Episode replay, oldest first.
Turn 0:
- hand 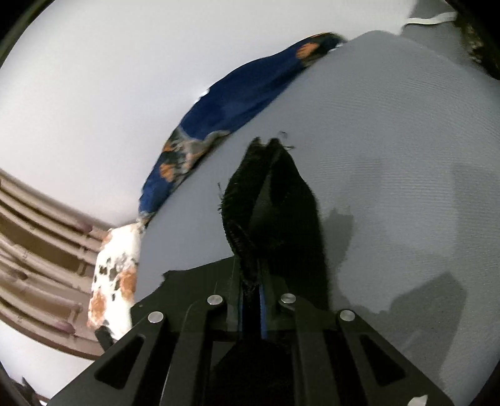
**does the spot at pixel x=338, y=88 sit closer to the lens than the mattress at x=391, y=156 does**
No.

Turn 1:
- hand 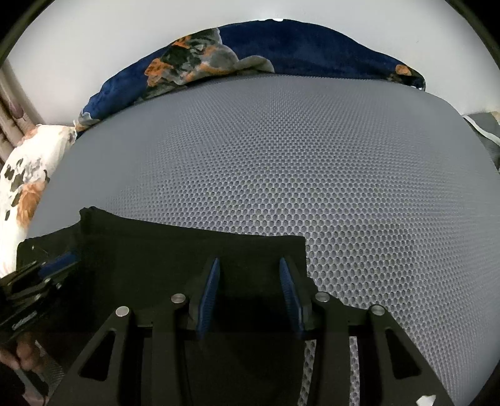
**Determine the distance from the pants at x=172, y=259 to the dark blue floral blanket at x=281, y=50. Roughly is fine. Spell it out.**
Thirty-eight centimetres.

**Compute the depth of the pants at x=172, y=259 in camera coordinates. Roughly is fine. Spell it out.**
Fourteen centimetres.

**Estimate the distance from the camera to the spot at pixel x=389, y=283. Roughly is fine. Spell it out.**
Twelve centimetres.

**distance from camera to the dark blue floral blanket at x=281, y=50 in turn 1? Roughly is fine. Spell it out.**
Twenty-six centimetres.

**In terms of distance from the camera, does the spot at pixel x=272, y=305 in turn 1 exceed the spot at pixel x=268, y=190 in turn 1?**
No.

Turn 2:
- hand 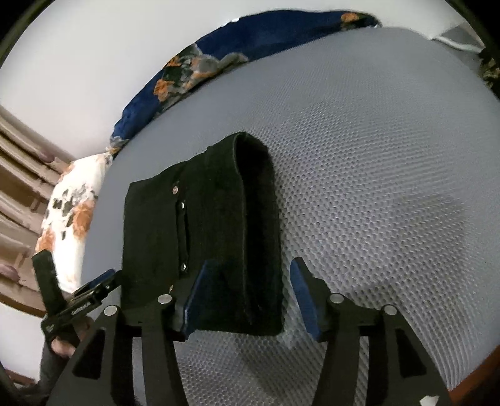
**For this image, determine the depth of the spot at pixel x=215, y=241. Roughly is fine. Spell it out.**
Sixteen centimetres.

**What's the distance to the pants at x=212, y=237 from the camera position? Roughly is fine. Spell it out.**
Sixteen centimetres.

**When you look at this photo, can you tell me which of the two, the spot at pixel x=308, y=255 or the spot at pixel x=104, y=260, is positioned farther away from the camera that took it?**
The spot at pixel x=104, y=260.

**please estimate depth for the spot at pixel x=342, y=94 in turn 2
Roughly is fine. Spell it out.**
Twenty-one centimetres.

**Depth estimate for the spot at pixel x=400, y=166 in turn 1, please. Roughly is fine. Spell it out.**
Seventeen centimetres.

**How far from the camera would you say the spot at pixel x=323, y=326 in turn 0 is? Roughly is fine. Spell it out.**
Six centimetres.

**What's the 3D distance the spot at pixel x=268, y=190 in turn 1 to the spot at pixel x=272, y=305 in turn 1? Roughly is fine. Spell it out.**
Ten centimetres.

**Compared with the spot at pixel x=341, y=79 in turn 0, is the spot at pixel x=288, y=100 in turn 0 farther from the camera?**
Yes.

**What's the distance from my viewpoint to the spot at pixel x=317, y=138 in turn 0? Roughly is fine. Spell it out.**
Twenty-seven centimetres.

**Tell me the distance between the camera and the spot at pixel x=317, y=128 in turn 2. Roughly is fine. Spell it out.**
Twenty-one centimetres.

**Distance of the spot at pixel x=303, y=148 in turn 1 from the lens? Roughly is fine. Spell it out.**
Twenty centimetres.

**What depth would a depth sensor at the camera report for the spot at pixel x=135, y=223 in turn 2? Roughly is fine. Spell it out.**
Twenty-five centimetres.

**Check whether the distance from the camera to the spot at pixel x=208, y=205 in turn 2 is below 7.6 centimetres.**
No.

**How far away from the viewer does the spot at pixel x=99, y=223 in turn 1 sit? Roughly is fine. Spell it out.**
Eighteen centimetres.

